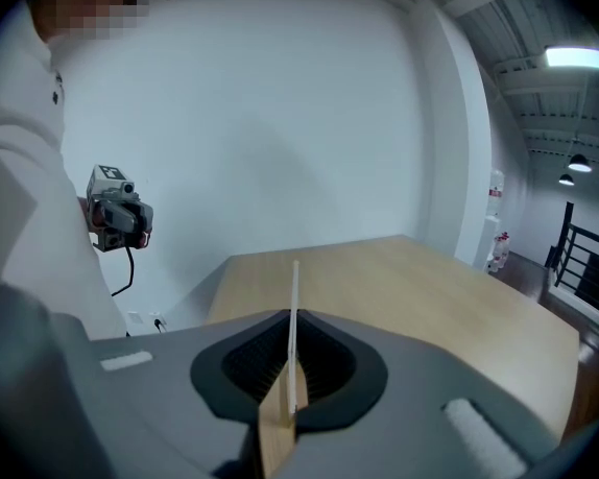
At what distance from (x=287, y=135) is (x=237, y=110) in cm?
23.9

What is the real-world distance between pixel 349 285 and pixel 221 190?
0.617 m

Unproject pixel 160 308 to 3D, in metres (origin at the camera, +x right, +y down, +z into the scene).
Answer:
(-0.807, 0.410, 0.691)

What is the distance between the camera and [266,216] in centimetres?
68.6

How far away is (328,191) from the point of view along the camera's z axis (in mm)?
716

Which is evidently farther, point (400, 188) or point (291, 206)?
point (400, 188)

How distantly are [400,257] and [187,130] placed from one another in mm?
1077

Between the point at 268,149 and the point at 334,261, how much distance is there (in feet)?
1.793

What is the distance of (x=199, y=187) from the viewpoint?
0.575m

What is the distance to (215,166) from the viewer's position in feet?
1.857

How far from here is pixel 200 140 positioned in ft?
1.689

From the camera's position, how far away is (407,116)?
676mm

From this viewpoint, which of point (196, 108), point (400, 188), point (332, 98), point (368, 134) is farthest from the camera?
point (400, 188)

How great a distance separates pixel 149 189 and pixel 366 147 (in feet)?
3.430

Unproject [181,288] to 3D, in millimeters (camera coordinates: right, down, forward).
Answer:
(-620, 263, 689)

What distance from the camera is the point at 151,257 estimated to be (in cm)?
60.2

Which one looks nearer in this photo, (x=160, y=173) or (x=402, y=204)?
(x=160, y=173)

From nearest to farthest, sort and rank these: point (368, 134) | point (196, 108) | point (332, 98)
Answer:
point (196, 108), point (332, 98), point (368, 134)

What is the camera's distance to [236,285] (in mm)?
514

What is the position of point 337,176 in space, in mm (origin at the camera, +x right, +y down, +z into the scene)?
(182, -295, 704)

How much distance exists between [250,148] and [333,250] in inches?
23.14

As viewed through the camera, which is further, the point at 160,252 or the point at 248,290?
the point at 160,252

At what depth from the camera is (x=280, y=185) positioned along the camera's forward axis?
2.153 ft
